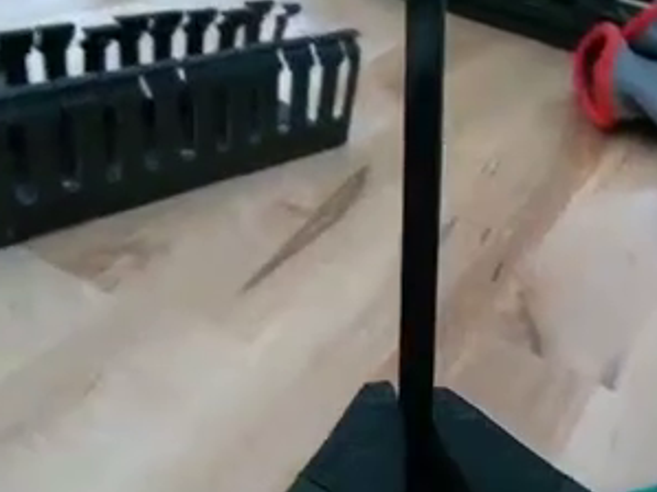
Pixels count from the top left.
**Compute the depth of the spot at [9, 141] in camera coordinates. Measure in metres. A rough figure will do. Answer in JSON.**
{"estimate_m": 0.21}

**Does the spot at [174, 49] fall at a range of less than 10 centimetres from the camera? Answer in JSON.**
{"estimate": false}

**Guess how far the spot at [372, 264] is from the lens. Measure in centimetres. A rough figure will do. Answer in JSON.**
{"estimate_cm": 24}

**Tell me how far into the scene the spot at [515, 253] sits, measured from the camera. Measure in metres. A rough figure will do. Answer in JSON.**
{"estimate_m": 0.26}

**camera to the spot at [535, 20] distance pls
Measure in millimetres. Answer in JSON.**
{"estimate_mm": 460}

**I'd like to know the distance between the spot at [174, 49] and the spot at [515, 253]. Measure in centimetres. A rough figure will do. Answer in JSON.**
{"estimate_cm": 15}

